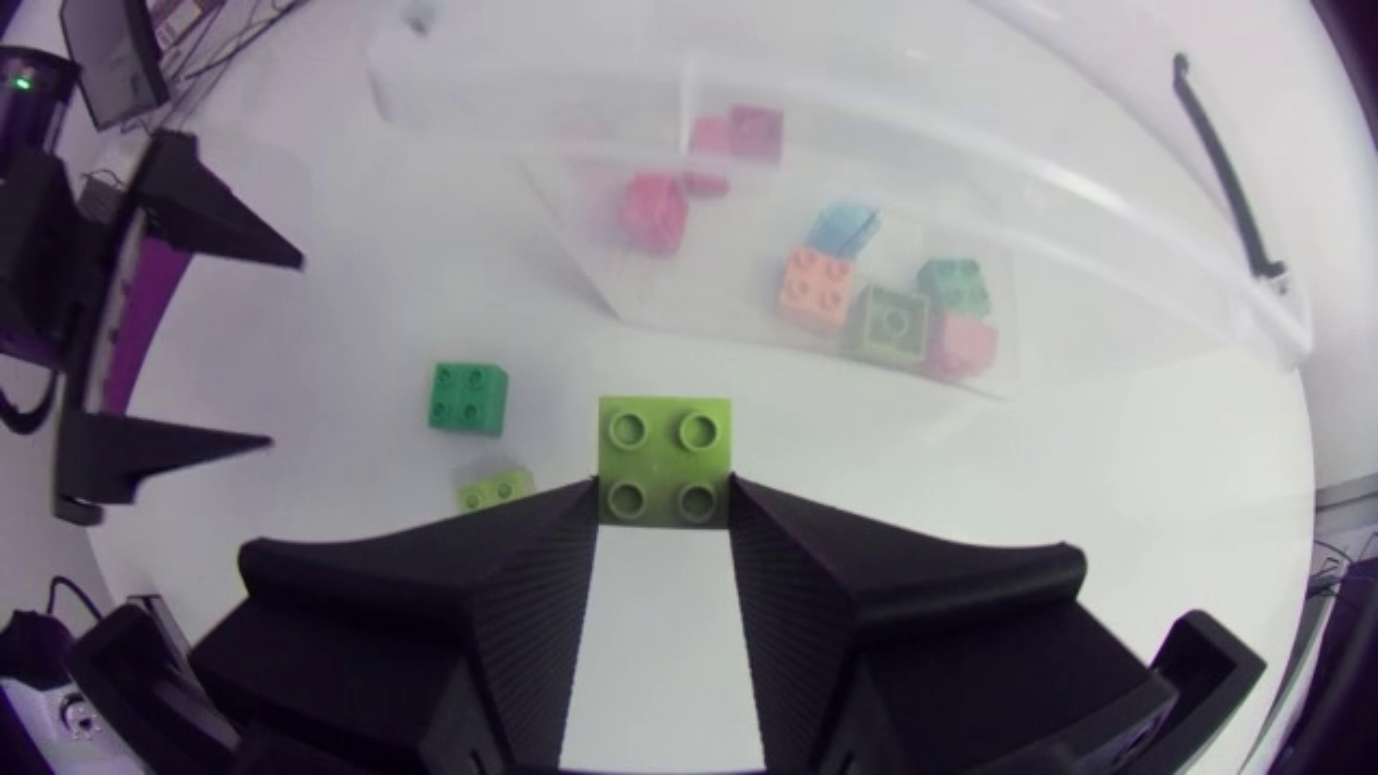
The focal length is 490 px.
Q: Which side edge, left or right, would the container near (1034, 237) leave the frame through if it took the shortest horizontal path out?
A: right
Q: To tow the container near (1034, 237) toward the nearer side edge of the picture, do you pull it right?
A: yes
